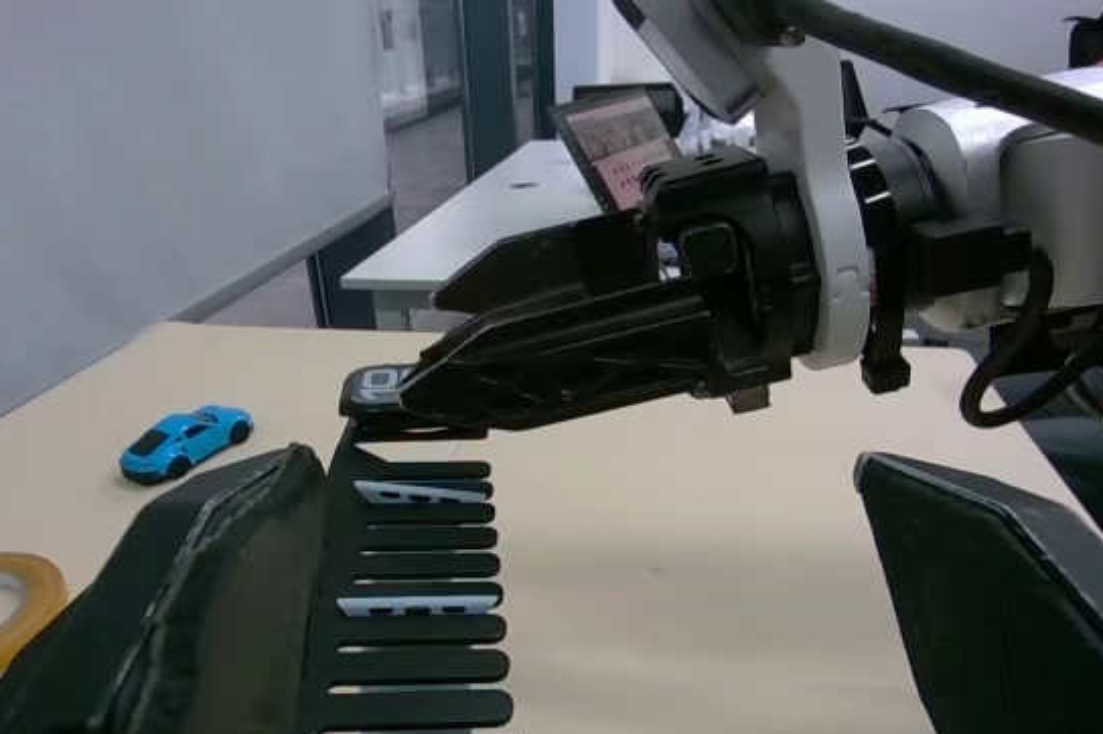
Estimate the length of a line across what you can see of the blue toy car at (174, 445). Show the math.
Physical span ≈ 9.7 cm
Endpoints: (124, 474), (239, 410)
Apparent span = √((239 - 124)² + (474 - 410)²) = 132 px
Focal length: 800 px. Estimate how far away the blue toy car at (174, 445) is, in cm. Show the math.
Distance from the camera = focal length · physical span / apparent span = 800 · 9.7 / 132 = 58.8 cm
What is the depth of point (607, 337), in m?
0.18
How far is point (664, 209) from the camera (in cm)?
18.0
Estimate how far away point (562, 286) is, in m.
0.23
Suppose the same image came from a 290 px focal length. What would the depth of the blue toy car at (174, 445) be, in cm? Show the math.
Distance from the camera = focal length · physical span / apparent span = 290 · 9.7 / 132 = 21.3 cm
